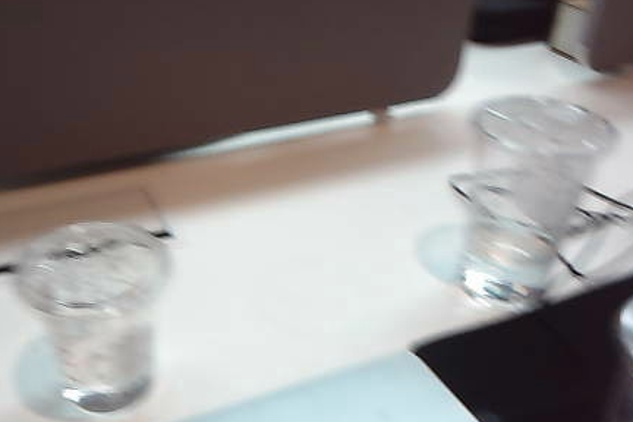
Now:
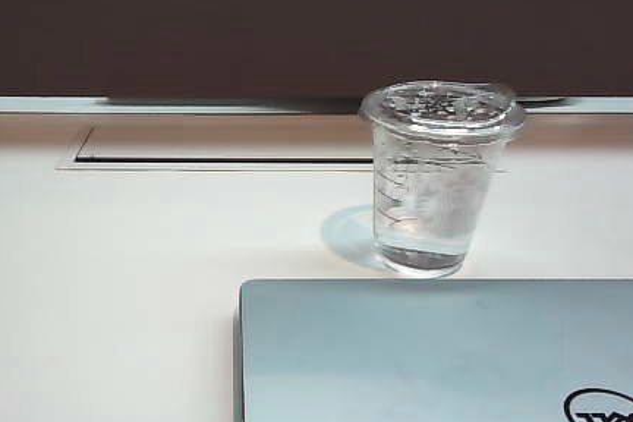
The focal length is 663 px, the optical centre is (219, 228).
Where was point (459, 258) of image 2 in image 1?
[148, 384]
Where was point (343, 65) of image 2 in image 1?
[17, 146]
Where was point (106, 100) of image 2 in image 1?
out of view
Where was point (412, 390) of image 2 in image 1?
out of view
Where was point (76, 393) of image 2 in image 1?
out of view
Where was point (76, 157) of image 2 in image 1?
out of view
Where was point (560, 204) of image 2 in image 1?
[235, 275]
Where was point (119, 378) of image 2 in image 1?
out of view
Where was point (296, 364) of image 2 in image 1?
out of view
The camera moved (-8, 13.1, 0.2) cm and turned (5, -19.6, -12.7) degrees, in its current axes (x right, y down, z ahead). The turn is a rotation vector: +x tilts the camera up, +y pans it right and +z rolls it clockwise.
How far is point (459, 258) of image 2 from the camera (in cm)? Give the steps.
In image 1: (148, 384)
Lens distortion: small
Without the rotation = (148, 384) rotated by (-5, 19.6, 12.7) degrees = (336, 455)
Parallax in y = 455 − 258 = 197 px
Pixels from centre = 455 − 228 = 227 px
Depth = (focal length × move down − pixels from centre × move ahead) / parallax = (663 × 13.1 − 227 × 0.2) / 197 = (8685.3 − 45.4) / 197 = 8639.9 / 197 = 43.9 cm
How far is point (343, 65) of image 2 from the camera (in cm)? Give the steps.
In image 1: (17, 146)
Lens distortion: small
Without the rotation = (17, 146) rotated by (-5, 19.6, 12.7) degrees = (264, 191)
Parallax in y = 191 − 65 = 126 px
Pixels from centre = 191 − 228 = -37 px
Depth = (focal length × move down − pixels from centre × move ahead) / parallax = (663 × 13.1 − (-37) × 0.2) / 126 = (8685.3 − (-7.4)) / 126 = 8692.7 / 126 = 69.0 cm
